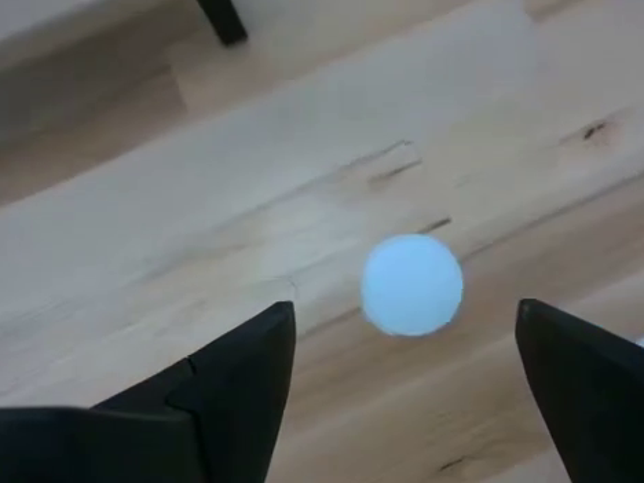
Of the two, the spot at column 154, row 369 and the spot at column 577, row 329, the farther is the spot at column 154, row 369.
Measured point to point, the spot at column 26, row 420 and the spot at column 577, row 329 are 85 mm apart.
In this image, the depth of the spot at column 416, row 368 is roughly 168 mm.
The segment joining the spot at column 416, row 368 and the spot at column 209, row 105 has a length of 137 mm.
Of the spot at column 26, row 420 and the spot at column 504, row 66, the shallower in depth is the spot at column 26, row 420.
